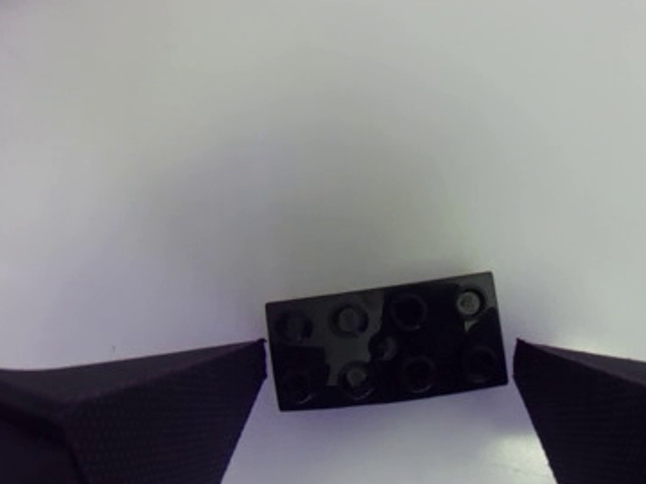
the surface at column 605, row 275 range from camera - 4 in
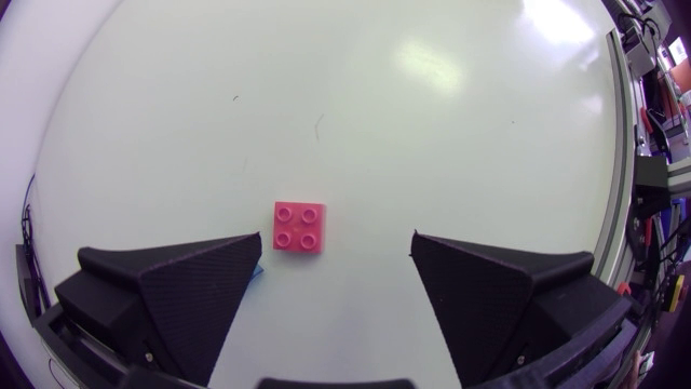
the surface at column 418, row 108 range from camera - 7 in
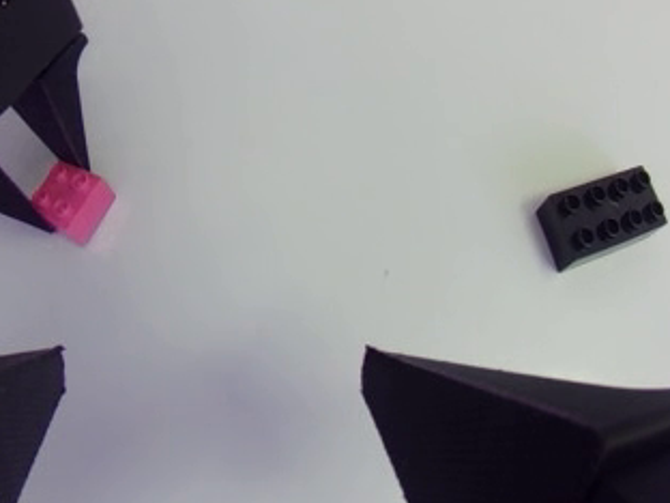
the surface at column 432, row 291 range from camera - 8 in
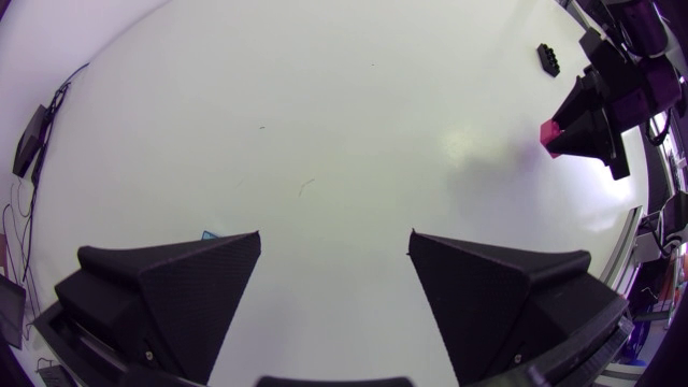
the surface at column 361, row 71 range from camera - 10 in
